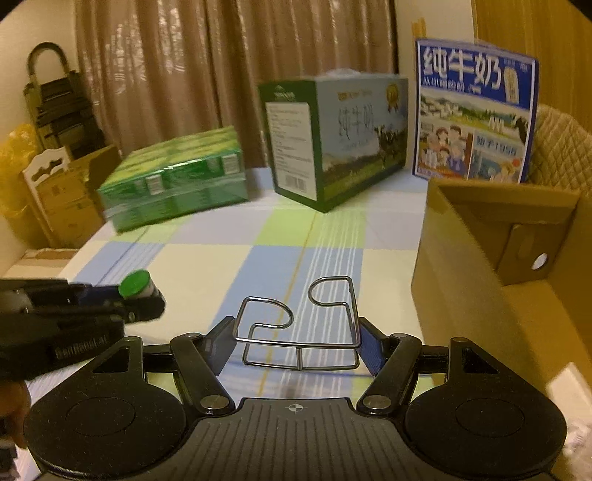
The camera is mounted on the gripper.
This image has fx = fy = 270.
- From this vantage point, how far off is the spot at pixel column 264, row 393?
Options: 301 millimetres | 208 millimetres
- 208 millimetres
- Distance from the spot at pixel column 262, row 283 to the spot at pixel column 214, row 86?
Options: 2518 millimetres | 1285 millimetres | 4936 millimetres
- 1285 millimetres
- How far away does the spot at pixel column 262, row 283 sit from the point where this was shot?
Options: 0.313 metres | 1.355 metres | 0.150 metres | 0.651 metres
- 0.313 metres
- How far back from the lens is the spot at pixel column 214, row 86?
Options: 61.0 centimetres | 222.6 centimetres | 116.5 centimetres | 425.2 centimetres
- 116.5 centimetres
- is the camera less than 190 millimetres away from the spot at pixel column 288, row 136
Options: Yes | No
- No
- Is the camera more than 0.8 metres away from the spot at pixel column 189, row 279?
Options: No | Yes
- No
